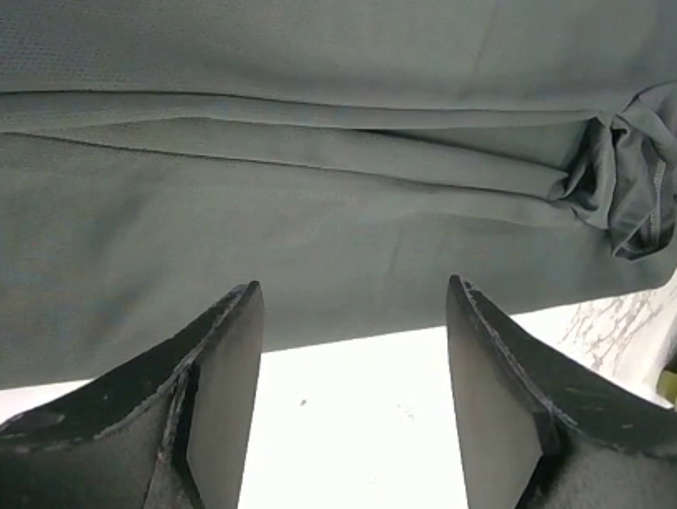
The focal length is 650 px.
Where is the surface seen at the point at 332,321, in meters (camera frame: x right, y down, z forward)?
(-0.003, 0.031, 0.309)

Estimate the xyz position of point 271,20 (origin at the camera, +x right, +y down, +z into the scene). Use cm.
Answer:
(-2.3, -7.9, 21.4)

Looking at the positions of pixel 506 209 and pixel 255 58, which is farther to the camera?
pixel 506 209

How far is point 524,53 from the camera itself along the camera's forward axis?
0.297m

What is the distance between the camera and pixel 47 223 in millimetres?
205

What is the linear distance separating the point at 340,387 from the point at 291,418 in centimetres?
3.1

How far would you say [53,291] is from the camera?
0.712 feet

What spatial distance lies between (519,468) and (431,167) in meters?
0.220

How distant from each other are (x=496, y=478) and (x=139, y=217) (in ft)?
0.523

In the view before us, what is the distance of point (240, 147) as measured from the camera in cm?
22.5

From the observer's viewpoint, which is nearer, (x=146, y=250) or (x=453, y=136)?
(x=146, y=250)

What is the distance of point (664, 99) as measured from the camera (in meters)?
0.379

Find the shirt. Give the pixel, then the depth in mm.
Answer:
(235, 58), 211 mm

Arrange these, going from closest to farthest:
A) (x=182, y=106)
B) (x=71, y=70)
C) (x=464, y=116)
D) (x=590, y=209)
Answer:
(x=71, y=70) < (x=182, y=106) < (x=464, y=116) < (x=590, y=209)

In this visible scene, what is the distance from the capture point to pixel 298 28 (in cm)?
22.1

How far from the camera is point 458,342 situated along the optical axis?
0.434 feet

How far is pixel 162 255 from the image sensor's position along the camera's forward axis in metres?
0.233

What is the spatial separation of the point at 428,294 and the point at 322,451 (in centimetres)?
10.3
